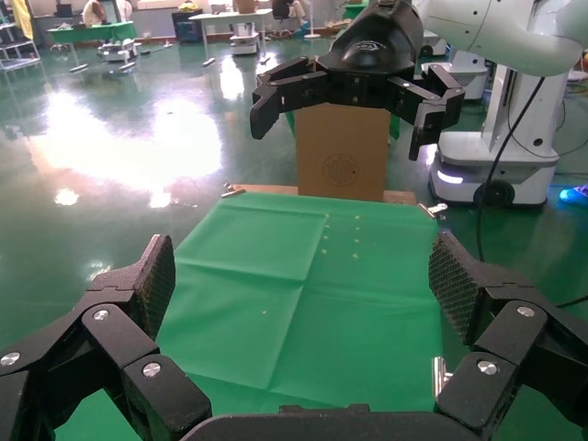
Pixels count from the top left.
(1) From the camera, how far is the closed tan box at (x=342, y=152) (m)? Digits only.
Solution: 1.766
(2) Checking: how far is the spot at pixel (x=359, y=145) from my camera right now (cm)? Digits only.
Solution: 174.4
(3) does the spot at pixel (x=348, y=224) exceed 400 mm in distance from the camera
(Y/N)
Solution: Y
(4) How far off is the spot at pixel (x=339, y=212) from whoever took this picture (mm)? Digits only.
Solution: 1074
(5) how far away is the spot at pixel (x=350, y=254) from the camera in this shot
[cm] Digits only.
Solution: 92.3
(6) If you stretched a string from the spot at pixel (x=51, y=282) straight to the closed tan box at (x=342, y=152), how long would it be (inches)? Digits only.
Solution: 61.5
